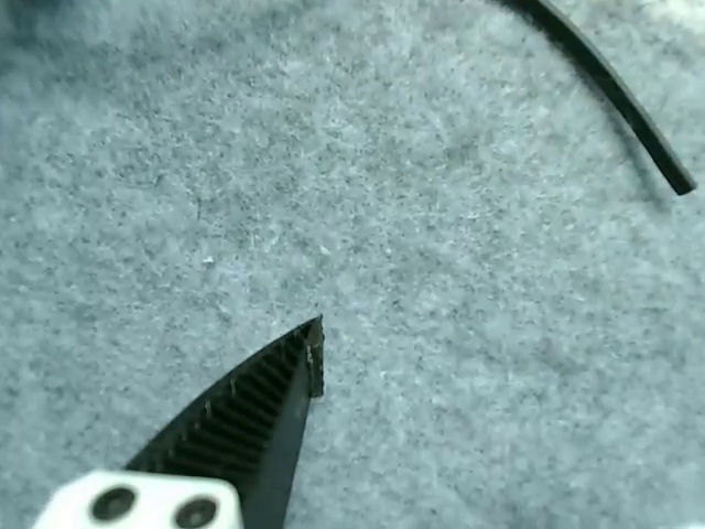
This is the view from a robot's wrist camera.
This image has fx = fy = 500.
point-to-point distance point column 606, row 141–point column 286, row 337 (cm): 9.3
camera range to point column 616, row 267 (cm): 12.9
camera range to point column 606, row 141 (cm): 12.6
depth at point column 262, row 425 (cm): 9.4
